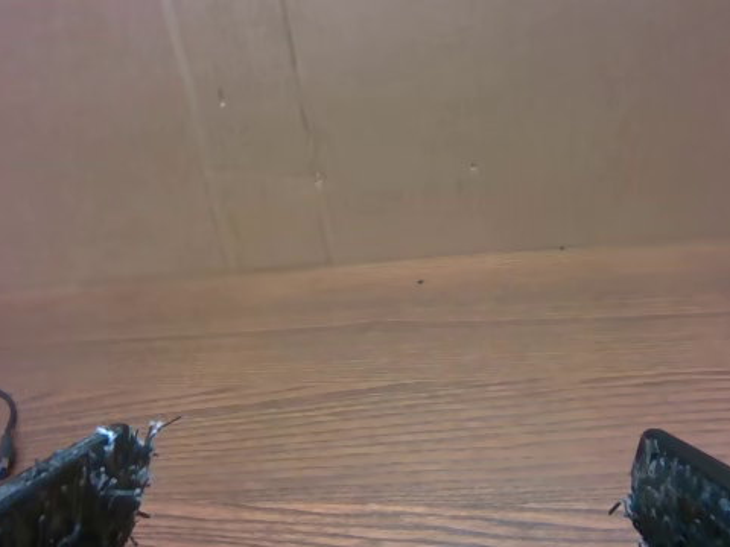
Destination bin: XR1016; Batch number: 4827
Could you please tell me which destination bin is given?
Bin XR1016

Of the two, the spot at (307, 139) and the spot at (282, 450), which one is farther back?
spot at (307, 139)

So how far away from us is the brown cardboard wall near (522, 120) in this picture, in millimeters? Roughly is fine. Digits only.
549

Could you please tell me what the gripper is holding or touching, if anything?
The gripper isn't holding anything.

What is the direct line distance between the brown cardboard wall near (522, 120) and the spot at (215, 28), in millimeters? Roughly is fine. Digits only.
366

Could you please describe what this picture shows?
It shows a brown wood-grain surface in front of a plain brown upright panel, with two dark, frayed gripper fingers at the lower corners and part of a dark, cable-like item at the left edge.

What is the distance between the camera and the spot at (119, 300), in millimeters? Roughly is fine. Digits only.
676

